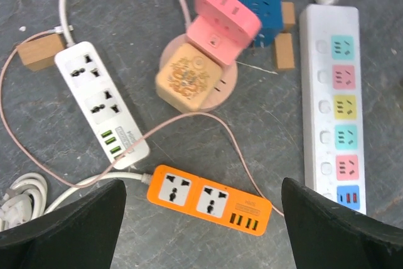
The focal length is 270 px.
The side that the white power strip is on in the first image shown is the left.
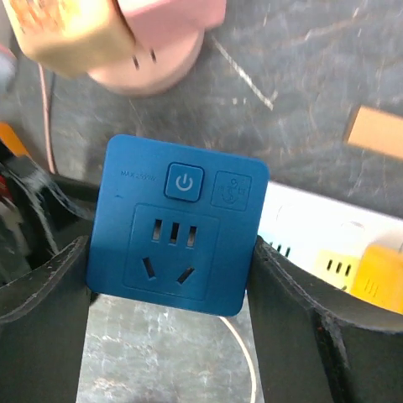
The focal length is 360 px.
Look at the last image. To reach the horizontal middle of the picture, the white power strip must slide left.
